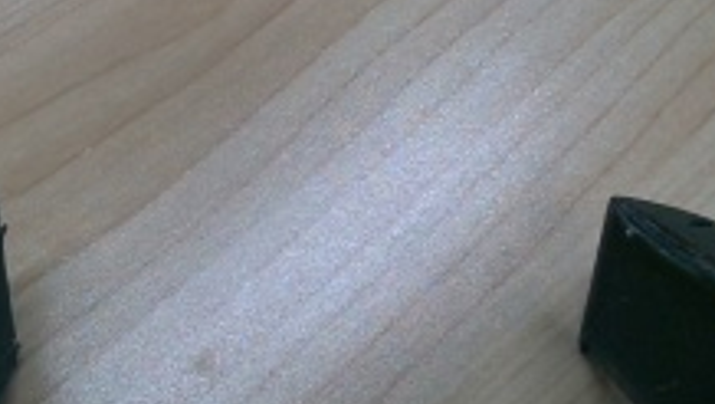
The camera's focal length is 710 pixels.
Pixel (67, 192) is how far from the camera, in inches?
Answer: About 4.2 in
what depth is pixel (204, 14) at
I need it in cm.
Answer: About 12.7 cm
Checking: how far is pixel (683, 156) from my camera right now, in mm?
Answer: About 128 mm
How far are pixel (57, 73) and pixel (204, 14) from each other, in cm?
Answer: About 2.8 cm
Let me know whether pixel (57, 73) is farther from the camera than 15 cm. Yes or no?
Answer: No
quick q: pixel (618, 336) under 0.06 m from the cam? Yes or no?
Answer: No
